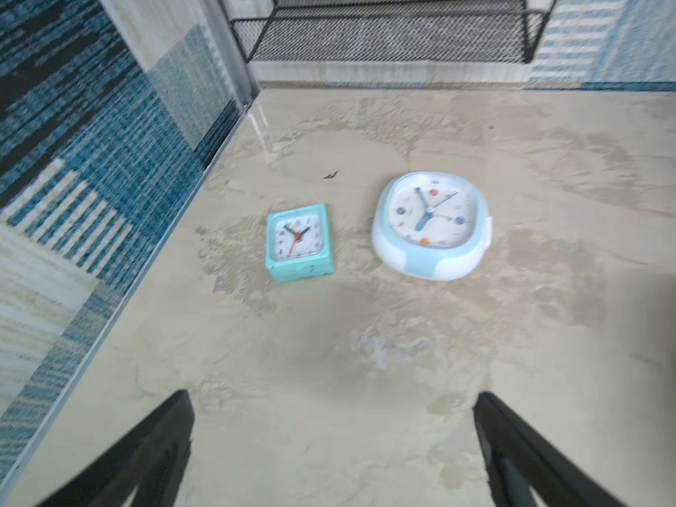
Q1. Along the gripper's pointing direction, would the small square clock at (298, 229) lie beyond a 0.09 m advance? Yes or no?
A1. Yes.

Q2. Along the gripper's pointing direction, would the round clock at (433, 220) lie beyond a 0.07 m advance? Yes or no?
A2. Yes.

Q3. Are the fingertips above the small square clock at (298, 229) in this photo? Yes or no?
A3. No.

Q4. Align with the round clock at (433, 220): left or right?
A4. Right.

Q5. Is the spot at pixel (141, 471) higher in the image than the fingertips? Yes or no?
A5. No.

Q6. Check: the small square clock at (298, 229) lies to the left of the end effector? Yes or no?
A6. Yes.

